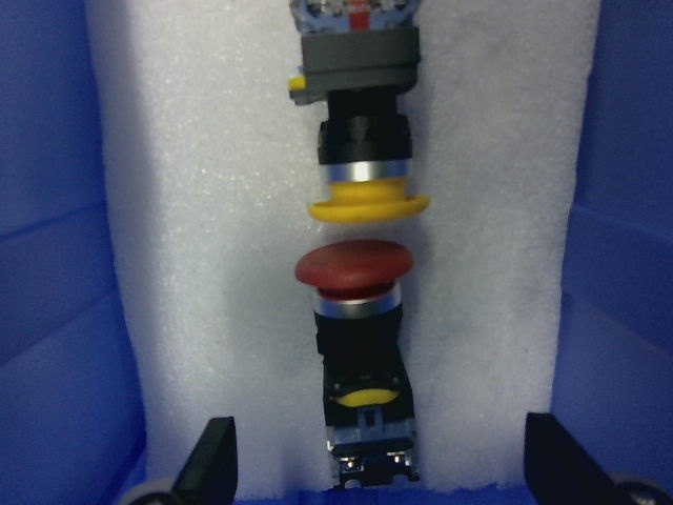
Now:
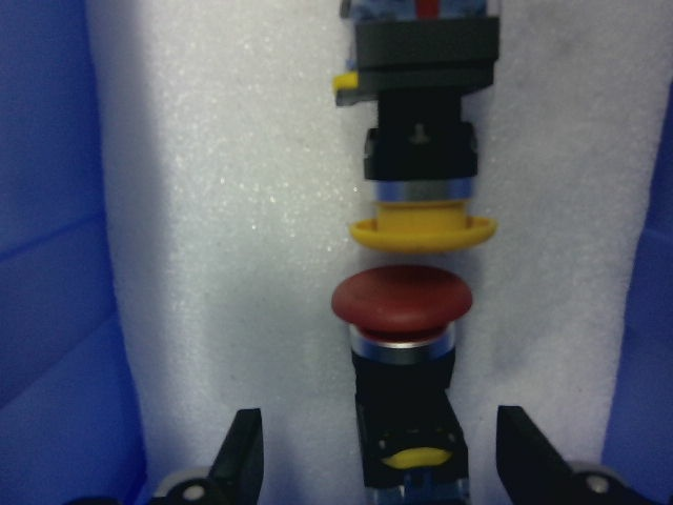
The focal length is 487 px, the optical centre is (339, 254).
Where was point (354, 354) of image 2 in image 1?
[316, 313]
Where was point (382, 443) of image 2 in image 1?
[337, 385]
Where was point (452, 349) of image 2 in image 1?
[398, 306]
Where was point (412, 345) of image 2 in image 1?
[361, 301]
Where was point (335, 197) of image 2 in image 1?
[300, 183]
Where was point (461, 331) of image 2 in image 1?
[412, 297]
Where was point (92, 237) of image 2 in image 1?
[94, 221]
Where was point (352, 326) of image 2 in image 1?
[313, 290]
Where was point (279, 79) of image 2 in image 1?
[249, 84]
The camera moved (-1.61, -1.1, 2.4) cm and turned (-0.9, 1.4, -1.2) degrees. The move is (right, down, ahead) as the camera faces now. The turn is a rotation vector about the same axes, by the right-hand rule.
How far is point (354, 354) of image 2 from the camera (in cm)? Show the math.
In image 1: (316, 313)
Lens distortion: small
Corrected for the turn = (316, 313) rotated by (0.9, -1.4, 1.2) degrees = (303, 305)
Disparity in x = 303 - 354 = -51 px
Pixels from centre = 303 - 339 = -36 px
Depth = (focal length * move right - pixels from centre * move ahead) / disparity = (487 * (-1.61) - (-36) * 2.4) / (-51) = (-784.07 - (-86.4)) / (-51) = -697.67 / (-51) = 13.7 cm
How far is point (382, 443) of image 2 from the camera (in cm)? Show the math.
In image 1: (337, 385)
Lens distortion: small
Corrected for the turn = (337, 385) rotated by (0.9, -1.4, 1.2) degrees = (322, 377)
Disparity in y = 377 - 443 = -66 px
Pixels from centre = 377 - 254 = 123 px
Depth = (focal length * move down - pixels from centre * move ahead) / disparity = (487 * (-1.1) - 123 * 2.4) / (-66) = (-535.7 - 295.2) / (-66) = -830.9 / (-66) = 12.6 cm
